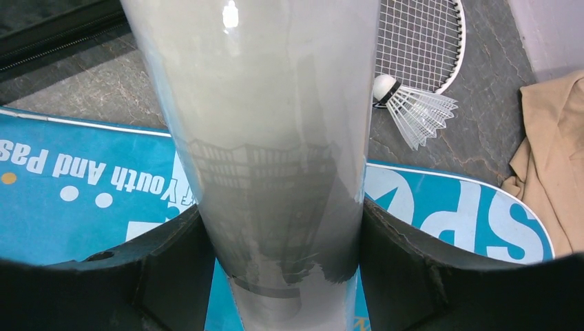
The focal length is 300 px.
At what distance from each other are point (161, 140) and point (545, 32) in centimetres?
50.2

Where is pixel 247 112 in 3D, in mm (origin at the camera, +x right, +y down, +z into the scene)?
(-10, -12, 68)

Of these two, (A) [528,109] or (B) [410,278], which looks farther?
(A) [528,109]

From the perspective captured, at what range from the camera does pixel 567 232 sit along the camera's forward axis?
377mm

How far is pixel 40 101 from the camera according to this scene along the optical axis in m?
0.243

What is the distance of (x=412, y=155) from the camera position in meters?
0.352

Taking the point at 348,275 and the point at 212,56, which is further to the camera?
the point at 348,275

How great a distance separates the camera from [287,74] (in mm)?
65

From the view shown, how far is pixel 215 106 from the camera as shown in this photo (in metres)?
0.068

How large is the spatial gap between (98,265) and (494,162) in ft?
1.483

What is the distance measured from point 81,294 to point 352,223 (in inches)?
3.13

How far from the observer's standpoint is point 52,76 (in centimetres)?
24.5

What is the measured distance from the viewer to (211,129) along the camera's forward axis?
0.072 m

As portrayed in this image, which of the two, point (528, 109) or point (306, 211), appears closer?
point (306, 211)

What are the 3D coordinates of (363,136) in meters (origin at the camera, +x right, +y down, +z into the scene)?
(0.022, -0.009, 0.090)

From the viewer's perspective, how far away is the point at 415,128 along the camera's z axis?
0.293 m

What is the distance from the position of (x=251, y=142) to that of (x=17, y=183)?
23.8cm
